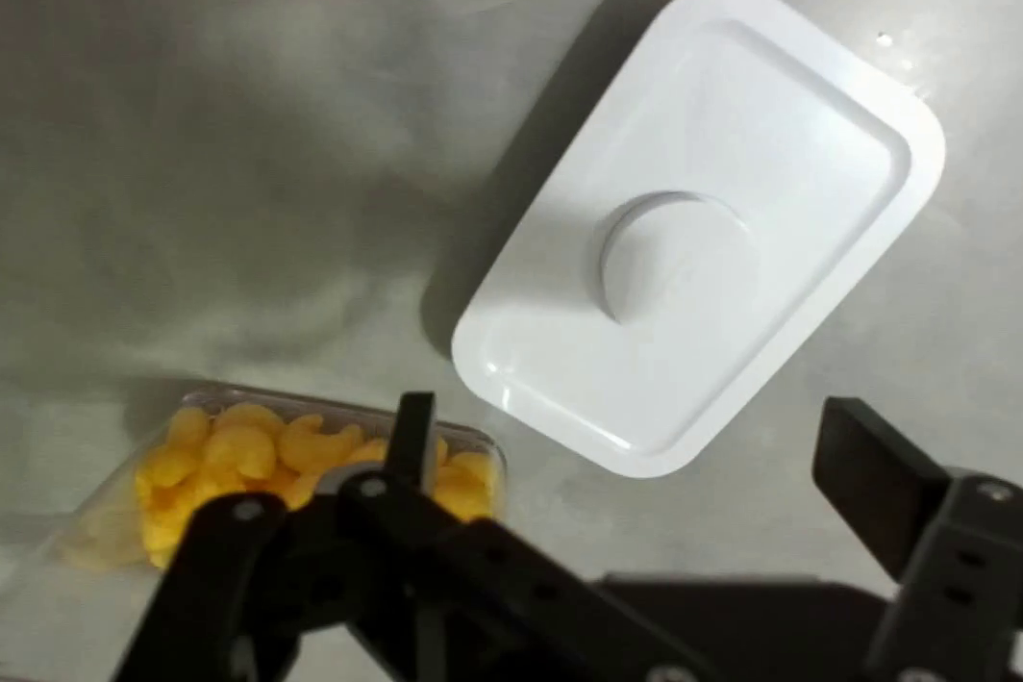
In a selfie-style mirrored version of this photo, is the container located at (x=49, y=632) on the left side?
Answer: no
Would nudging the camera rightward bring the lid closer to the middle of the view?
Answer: yes
